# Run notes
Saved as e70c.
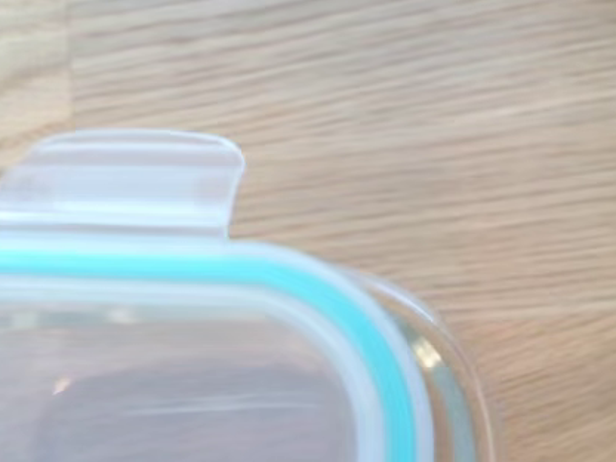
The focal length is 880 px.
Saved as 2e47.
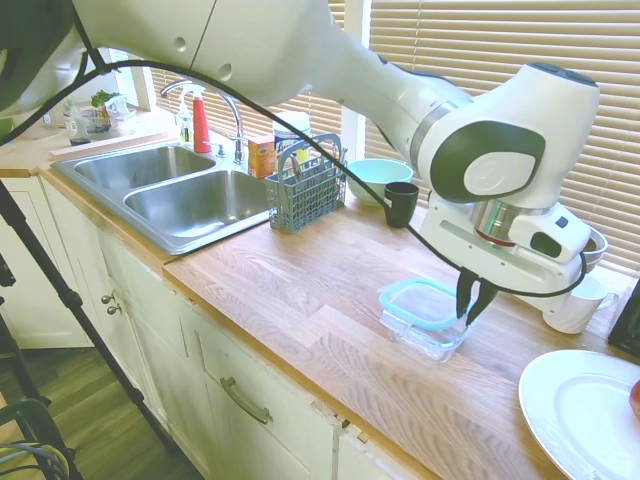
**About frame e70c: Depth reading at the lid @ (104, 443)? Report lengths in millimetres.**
217

